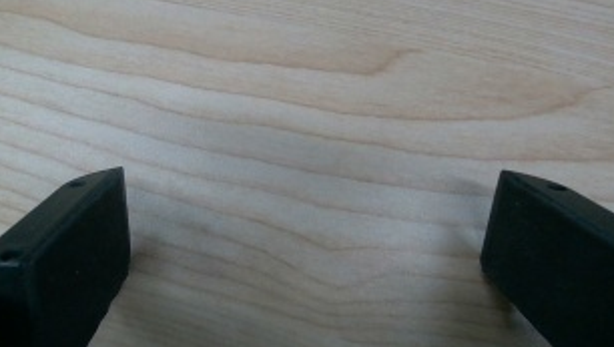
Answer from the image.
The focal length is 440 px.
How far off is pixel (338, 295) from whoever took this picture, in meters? The depth is 0.098 meters.
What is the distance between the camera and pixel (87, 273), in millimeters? The camera is 70 millimeters from pixel (87, 273).
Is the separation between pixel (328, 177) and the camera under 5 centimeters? no
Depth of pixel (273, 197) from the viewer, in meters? Pixel (273, 197) sits about 0.107 meters away.
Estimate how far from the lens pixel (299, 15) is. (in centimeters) About 13.8 centimeters.
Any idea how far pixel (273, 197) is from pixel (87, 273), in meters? Just about 0.049 meters.
